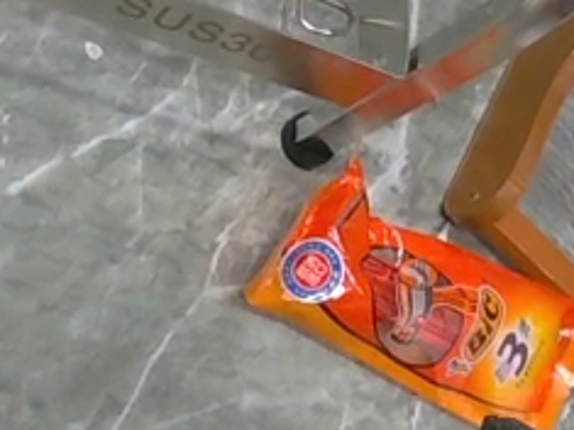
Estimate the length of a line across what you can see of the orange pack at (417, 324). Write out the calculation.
Actual size ≈ 6.2 cm
Endpoints: (390, 376), (460, 247)
Size in pixels = √((460 - 390)² + (376 - 247)²) = 147 px
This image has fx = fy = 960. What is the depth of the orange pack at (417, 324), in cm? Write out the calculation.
Distance from the camera = focal length × actual size / size in pixels = 960 × 6.2 / 147 = 40.5 cm
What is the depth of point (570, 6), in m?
0.281
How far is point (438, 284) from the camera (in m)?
0.394
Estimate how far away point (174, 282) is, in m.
0.365
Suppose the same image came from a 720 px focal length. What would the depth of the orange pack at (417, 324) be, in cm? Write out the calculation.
Distance from the camera = focal length × actual size / size in pixels = 720 × 6.2 / 147 = 30.4 cm
